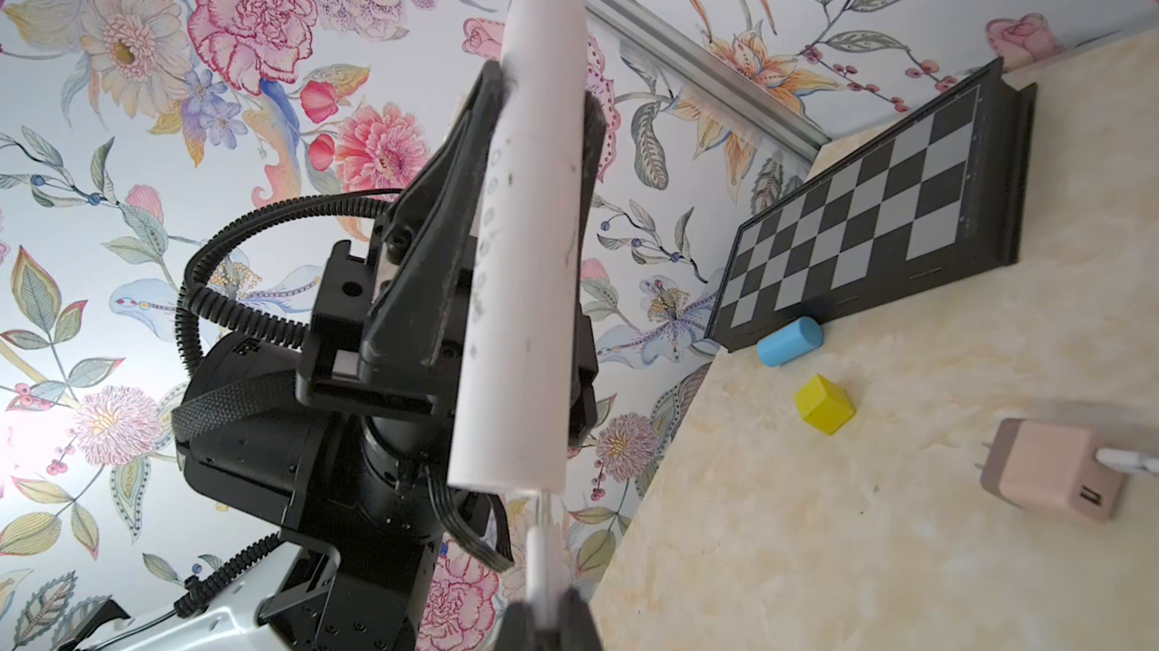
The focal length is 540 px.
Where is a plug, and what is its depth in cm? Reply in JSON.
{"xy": [1046, 473], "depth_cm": 26.5}
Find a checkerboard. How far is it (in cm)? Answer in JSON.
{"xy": [907, 219], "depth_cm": 42.0}
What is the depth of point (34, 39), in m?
0.61
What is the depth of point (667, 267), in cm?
73.6
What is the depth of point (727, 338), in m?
0.62
